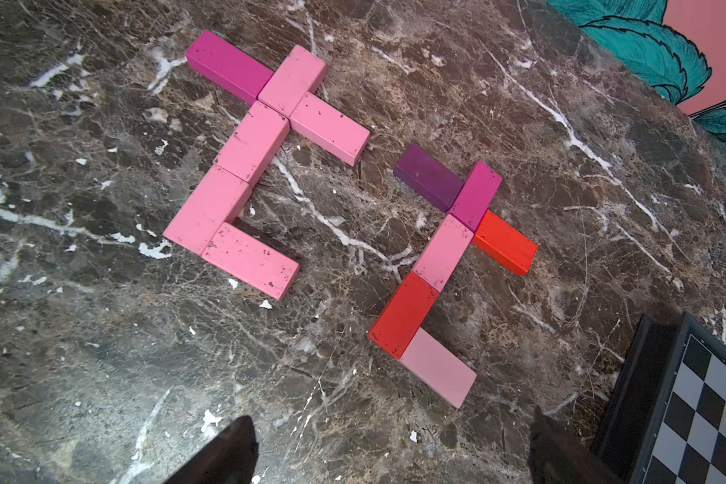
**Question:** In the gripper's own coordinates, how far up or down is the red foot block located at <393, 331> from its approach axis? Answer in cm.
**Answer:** 5.7 cm down.

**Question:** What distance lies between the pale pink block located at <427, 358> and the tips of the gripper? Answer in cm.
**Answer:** About 13.8 cm.

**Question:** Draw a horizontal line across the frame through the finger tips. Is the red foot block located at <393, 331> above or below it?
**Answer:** Above.

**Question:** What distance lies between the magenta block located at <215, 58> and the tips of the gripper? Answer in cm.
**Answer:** About 28.1 cm.

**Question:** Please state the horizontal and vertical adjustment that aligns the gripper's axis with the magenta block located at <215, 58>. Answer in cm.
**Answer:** 14.2 cm to the left, then 12.2 cm up.

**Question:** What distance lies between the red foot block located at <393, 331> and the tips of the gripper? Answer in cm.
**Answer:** About 13.1 cm.

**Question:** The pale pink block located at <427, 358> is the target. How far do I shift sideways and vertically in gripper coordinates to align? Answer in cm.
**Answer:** 2.7 cm to the right, then 7.6 cm down.

